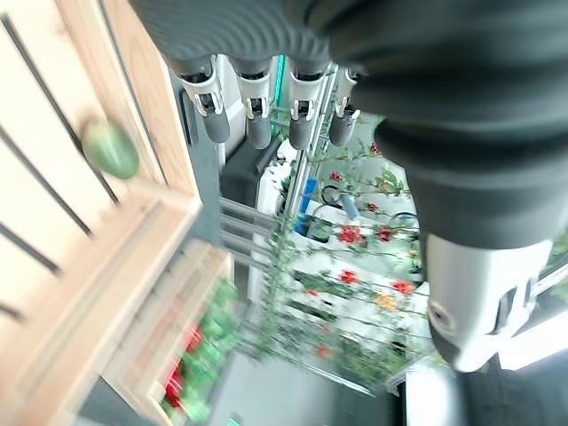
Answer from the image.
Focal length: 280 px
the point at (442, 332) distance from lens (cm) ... 12.1
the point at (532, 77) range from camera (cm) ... 4.5
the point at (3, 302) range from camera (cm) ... 29.7
